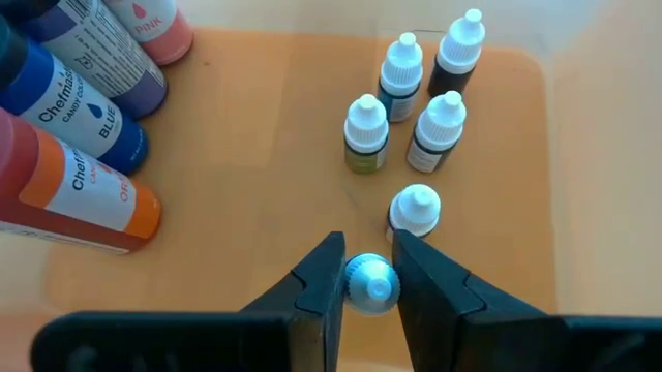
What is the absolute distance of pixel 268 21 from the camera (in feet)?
0.628

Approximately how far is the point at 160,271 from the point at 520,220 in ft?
0.529

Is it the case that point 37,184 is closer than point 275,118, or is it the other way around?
point 37,184

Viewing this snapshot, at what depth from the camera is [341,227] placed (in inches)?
5.93

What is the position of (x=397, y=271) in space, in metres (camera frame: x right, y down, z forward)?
(0.019, 0.025, 0.101)

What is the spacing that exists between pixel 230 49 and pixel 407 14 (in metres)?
0.102

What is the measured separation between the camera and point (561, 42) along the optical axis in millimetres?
177

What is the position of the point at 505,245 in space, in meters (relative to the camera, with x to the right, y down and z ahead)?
(0.074, 0.024, 0.144)

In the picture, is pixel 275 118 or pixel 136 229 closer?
pixel 136 229

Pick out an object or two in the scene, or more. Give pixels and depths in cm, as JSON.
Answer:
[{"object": "pink bottle", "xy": [155, 25], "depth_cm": 16.1}, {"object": "orange bottle", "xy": [89, 191], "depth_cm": 11.1}, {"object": "blue bottle", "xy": [77, 103], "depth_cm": 12.3}]

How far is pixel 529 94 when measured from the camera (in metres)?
0.168

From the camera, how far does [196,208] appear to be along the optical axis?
0.516ft

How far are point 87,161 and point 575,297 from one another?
0.193 meters

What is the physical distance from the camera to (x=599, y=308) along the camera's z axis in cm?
13.3

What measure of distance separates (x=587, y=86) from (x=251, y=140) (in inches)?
6.74

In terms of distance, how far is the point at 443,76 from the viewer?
0.151 meters

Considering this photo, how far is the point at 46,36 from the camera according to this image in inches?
4.67
